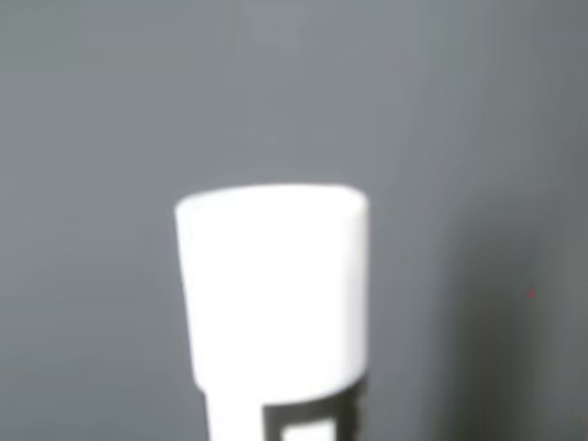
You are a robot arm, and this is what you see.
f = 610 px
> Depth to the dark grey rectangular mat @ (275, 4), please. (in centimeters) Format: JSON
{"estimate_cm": 13.5}
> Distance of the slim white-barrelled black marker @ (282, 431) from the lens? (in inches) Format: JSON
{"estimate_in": 2.8}
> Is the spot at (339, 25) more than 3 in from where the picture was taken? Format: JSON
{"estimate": true}
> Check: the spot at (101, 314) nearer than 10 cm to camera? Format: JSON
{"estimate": false}
